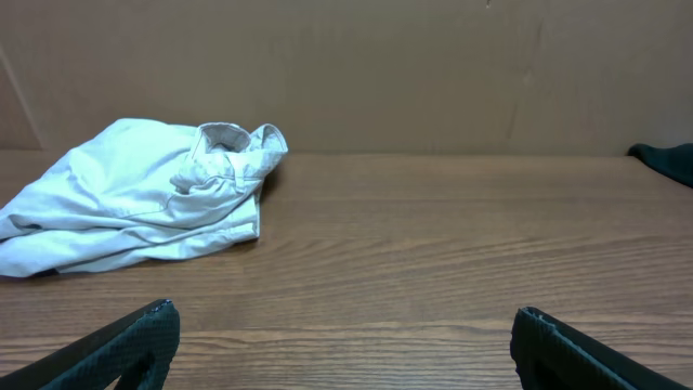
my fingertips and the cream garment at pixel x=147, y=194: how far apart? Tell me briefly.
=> The cream garment is 36.1 cm away.
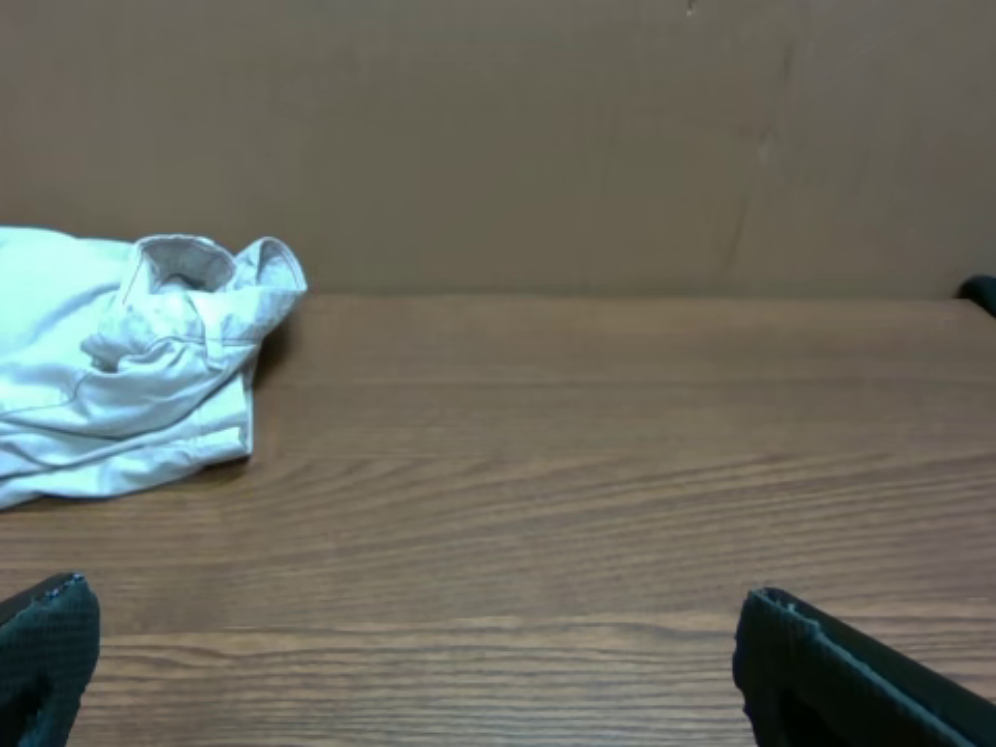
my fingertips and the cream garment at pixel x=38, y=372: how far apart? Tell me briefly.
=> The cream garment is 35.8 cm away.
